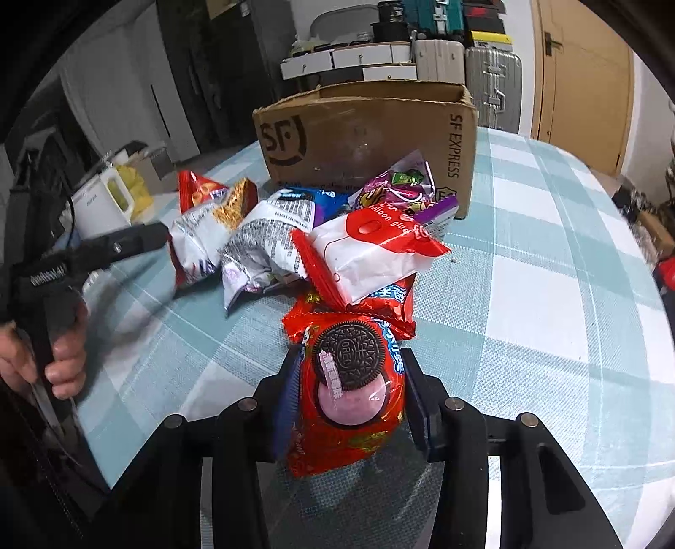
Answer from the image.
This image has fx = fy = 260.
Verify: the box at (363, 135) has smaller depth from the camera than the purple bag at (401, 194). (Y/N) Answer: N
Need depth of the red Oreo pack at (346, 380) from the camera. Tell me briefly. Answer: 9.2 centimeters or so.
From the camera's viewpoint, is the spot at (228, 224) closer in than the spot at (493, 104)? (Y/N) Answer: Y
Please compute the straight-line distance between the box at (363, 135) and the red Oreo pack at (346, 380). Tell me briefly. Answer: Estimated: 17.4 centimeters.
